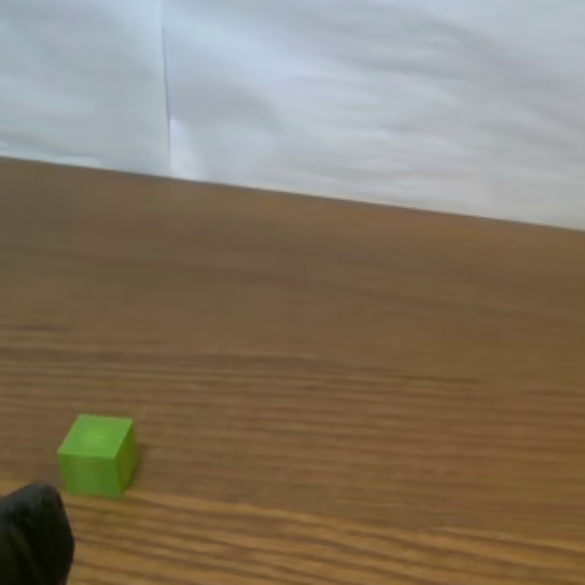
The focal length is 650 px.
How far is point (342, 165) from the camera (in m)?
0.622
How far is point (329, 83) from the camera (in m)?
0.583
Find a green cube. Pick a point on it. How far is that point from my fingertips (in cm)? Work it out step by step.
Where the fingertips would meet: pixel (384, 524), depth: about 9.9 cm
Green cube: pixel (97, 447), depth: about 30.3 cm
Forward = object depth - fingertip depth = 30.3 - 9.9 = 20.4 cm
Right of the fingertips: about -13.4 cm
Down from the fingertips: about 2.7 cm
Straight-line distance = sqrt(forward^2 + right^2 + down^2) = sqrt(20.4^2 + (-13.4)^2 + 2.7^2) = 24.6 cm
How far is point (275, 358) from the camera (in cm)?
41.2
